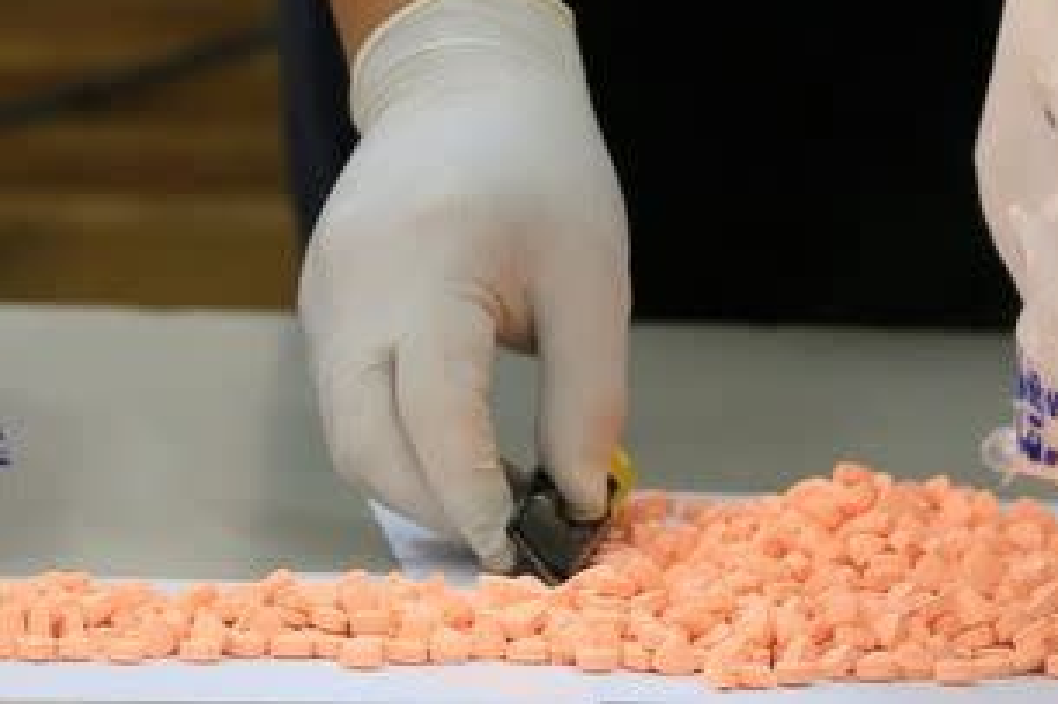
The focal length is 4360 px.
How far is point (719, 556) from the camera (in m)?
1.307
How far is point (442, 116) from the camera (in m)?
1.349
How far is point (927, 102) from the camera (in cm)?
163.7
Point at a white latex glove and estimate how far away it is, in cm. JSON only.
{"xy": [473, 261], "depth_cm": 131.4}
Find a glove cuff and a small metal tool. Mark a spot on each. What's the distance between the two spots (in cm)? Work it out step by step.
Glove cuff: pixel (466, 32), depth ≈ 139.4 cm
Small metal tool: pixel (556, 528), depth ≈ 131.1 cm
Offset in the image plane ≈ 15.5 cm
Depth offset = 139.4 - 131.1 = 8.3 cm
Distance = √(offset in the image plane² + depth offset²) = √(15.5² + 8.3²) = 17.6 cm
